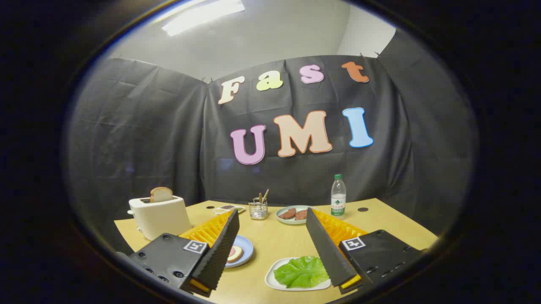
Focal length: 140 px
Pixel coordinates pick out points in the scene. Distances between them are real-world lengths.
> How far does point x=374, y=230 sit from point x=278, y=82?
1274 mm
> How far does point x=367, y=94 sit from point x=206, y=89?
1563 mm
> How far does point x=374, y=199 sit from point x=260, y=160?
842 mm
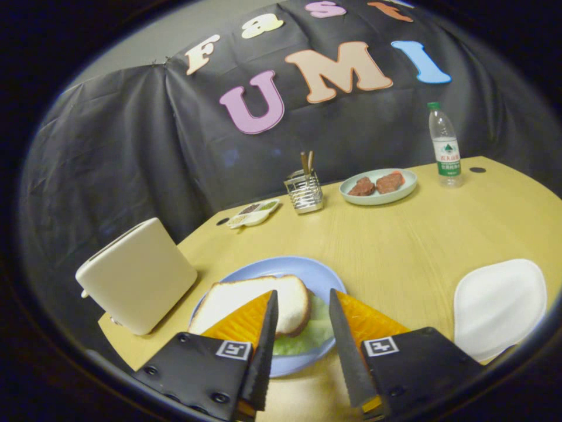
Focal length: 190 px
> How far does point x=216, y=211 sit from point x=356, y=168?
764 mm
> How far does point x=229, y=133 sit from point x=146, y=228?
745 mm
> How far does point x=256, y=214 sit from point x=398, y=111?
695 mm
